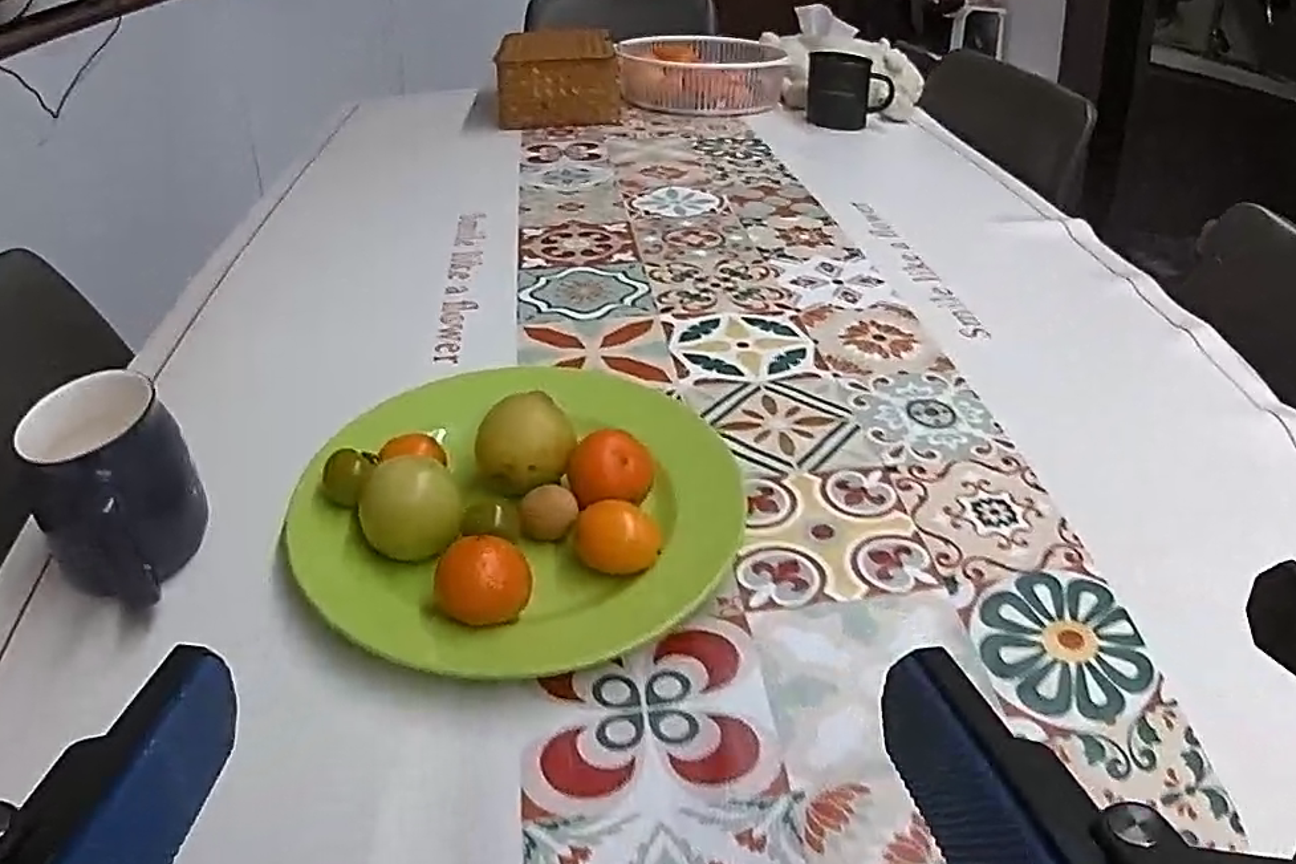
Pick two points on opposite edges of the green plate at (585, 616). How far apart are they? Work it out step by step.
Real size ≈ 21.5 cm
Opposite edges: (285, 523), (743, 523)
Size in pixels = 743 − 285 = 458 px
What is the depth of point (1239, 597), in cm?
31.2
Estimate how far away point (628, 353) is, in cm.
52.7
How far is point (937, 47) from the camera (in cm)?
198.5
